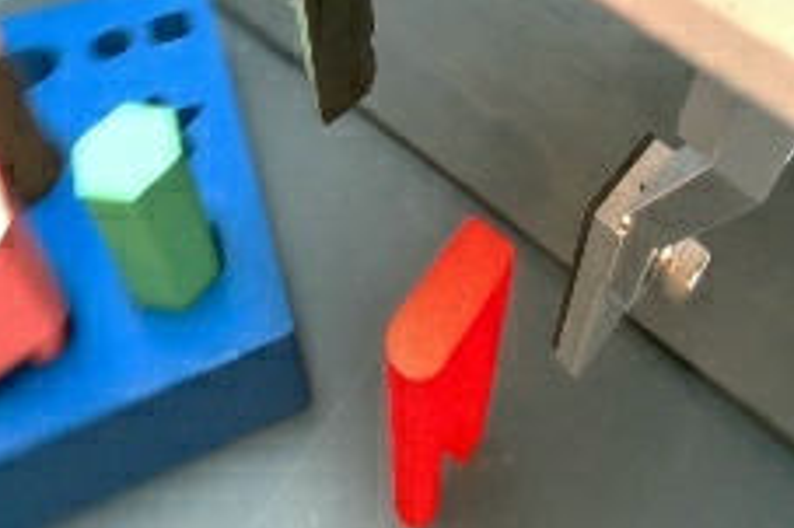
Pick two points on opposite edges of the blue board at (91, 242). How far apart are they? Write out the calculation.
Real size ≈ 22.8 cm
Opposite edges: (35, 14), (149, 472)
Apparent size = √((149 − 35)² + (472 − 14)²) = 472 px
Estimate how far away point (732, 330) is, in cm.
26.4
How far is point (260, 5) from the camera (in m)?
0.389
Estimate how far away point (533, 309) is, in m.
0.297
